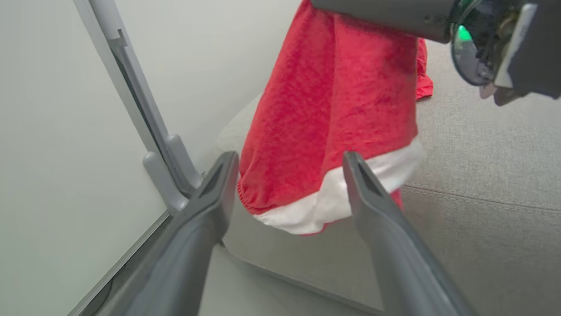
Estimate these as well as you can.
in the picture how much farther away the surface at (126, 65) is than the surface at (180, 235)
approximately 49.7 cm
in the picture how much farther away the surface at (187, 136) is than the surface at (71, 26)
approximately 28.7 cm
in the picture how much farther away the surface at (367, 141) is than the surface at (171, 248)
approximately 8.0 cm
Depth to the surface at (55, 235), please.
approximately 50.5 cm
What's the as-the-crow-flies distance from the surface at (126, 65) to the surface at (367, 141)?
approximately 59.1 cm
